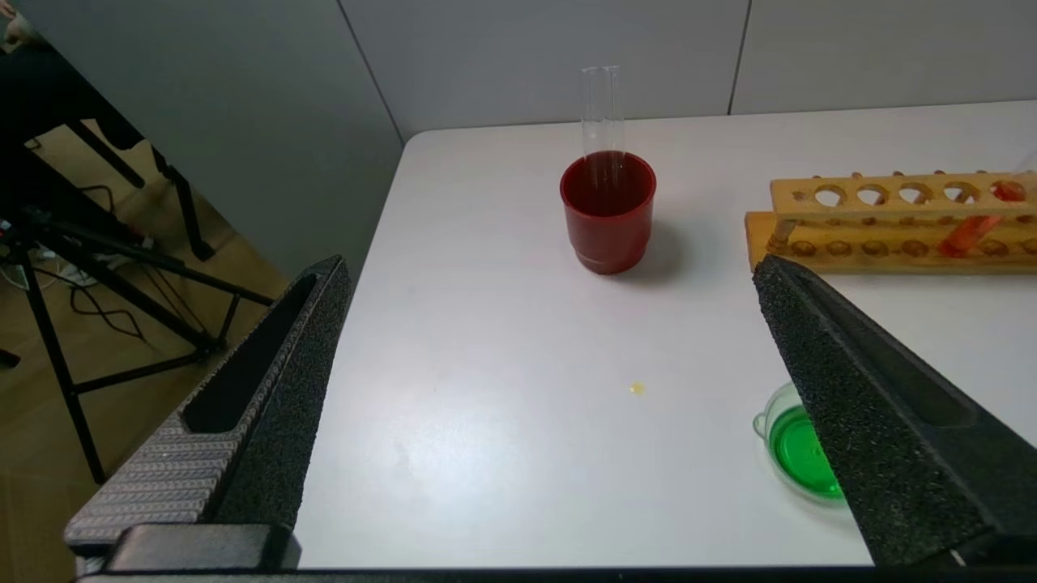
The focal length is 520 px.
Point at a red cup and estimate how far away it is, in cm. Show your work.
Pixel: (603, 233)
Edges: (608, 151), (608, 274)
Size in pixels = 274 − 151 = 123 px
Physical size ≈ 11.2 cm
Distance = focal length × physical size ÷ size in pixels = 520 × 11.2 ÷ 123 = 47.3 cm
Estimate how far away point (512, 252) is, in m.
0.547
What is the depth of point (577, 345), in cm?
47.5
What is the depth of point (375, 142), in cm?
71.3
